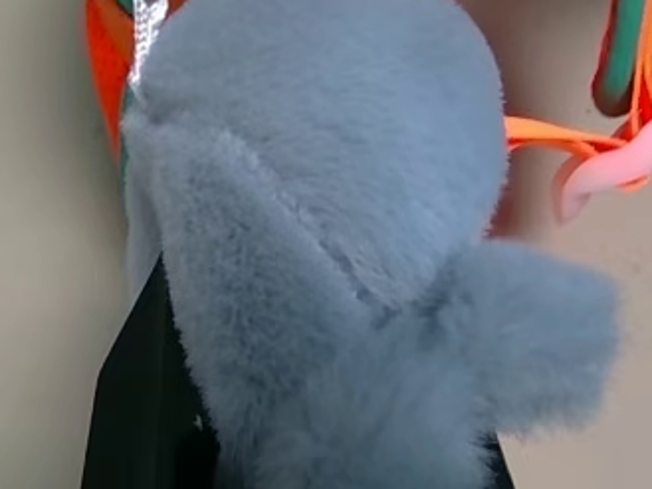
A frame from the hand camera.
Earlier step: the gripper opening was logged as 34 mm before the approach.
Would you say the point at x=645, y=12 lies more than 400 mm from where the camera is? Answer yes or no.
No.

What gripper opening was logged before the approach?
34 mm

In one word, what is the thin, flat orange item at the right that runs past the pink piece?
Strap

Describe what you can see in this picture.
A fluffy blue-grey plush item fills most of the view, with a dark object showing behind its lower part. Orange, green and pink items are partly visible around the edges, against a pale background.

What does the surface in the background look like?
It is a plain, pale beige or greyish surface.

